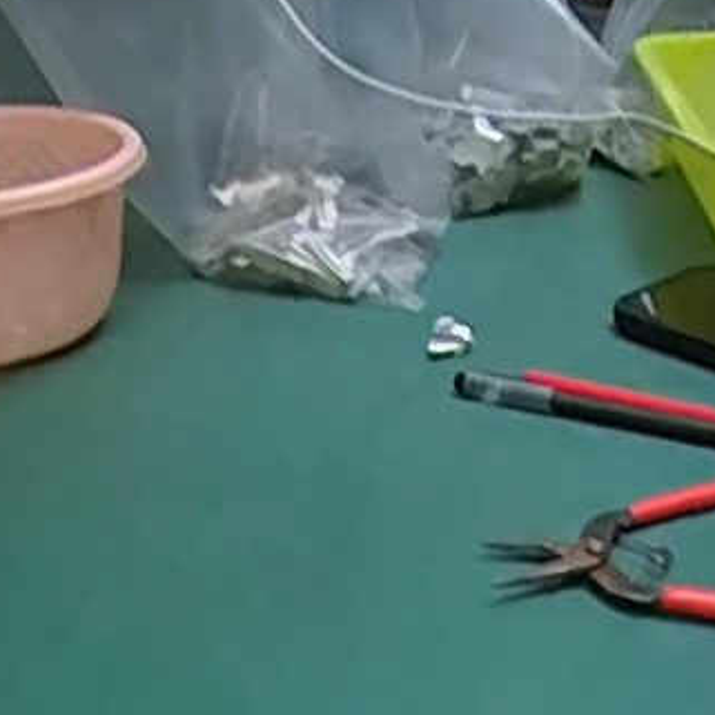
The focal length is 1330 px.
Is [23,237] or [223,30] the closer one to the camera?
[23,237]

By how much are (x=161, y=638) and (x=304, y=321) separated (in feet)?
0.854

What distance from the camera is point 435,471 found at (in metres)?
0.515

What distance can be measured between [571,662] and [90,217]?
30.4 centimetres

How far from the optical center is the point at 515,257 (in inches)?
28.31

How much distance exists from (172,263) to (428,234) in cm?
13.6

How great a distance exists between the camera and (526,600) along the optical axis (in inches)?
16.89

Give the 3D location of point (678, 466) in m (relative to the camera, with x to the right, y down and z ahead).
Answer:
(0.124, 0.042, 0.509)

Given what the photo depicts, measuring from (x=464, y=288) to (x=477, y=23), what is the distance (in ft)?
0.720

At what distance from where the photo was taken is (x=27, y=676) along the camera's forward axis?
407 mm

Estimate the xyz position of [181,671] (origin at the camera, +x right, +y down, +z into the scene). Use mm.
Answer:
(-54, 96, 408)

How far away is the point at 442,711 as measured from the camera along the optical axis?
38.7cm

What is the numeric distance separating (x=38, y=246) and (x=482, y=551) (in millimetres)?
238

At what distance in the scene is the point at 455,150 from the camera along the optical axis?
0.765 m

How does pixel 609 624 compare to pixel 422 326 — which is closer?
pixel 609 624

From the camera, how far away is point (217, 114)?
748 millimetres

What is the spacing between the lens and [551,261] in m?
0.721

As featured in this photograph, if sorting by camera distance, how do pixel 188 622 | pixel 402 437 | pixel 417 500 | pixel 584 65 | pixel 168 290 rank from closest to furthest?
pixel 188 622
pixel 417 500
pixel 402 437
pixel 168 290
pixel 584 65

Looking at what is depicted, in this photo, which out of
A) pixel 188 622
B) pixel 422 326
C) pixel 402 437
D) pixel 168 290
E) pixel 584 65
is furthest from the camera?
pixel 584 65

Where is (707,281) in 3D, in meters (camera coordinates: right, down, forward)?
(0.182, -0.039, 0.687)

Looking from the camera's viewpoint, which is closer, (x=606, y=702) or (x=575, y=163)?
(x=606, y=702)

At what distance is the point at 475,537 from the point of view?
18.35 inches

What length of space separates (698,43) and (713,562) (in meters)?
0.555
